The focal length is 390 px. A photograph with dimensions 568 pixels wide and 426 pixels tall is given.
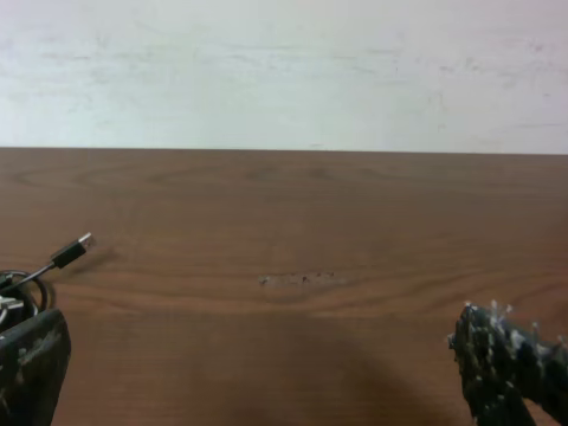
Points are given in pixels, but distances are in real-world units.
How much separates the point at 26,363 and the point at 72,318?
0.267m

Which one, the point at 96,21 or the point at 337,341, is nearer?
the point at 337,341

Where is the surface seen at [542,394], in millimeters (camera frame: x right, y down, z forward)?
(46, 33, 72)

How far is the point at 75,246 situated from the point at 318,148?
0.388 metres

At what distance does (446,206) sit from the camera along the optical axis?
483 millimetres

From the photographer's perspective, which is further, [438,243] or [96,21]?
[96,21]

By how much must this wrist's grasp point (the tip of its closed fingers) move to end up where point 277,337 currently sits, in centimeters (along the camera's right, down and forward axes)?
(0.2, 6.3, 20.6)

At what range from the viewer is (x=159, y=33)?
0.512 meters

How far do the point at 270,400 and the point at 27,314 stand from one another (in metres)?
0.203

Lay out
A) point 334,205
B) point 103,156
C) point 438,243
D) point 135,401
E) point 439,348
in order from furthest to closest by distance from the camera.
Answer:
point 103,156, point 334,205, point 438,243, point 439,348, point 135,401

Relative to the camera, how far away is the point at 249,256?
384 mm

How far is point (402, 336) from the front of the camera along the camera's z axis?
0.309m

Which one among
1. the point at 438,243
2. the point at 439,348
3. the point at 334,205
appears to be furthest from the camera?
the point at 334,205

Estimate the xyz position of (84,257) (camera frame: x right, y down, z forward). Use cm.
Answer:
(-20.0, 4.5, 37.0)

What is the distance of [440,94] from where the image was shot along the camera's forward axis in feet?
1.895

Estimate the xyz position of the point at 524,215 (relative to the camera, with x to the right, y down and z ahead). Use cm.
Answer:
(28.3, 0.3, 47.2)

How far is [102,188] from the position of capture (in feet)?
1.592

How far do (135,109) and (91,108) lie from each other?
6.7 centimetres

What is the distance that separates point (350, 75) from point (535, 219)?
0.298 metres

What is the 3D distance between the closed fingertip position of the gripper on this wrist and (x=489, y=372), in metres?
0.053

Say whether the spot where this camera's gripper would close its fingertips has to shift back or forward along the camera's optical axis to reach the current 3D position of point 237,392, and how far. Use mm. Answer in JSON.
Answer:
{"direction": "forward", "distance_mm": 165}

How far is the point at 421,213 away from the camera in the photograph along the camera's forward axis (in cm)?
46.7

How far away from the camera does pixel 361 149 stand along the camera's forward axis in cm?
61.6

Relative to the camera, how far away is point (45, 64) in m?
0.522

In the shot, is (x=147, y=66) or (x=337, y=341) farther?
(x=147, y=66)

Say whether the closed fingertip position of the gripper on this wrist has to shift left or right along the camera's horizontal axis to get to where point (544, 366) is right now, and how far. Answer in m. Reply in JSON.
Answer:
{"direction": "right", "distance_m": 0.054}

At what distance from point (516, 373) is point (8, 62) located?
669 millimetres
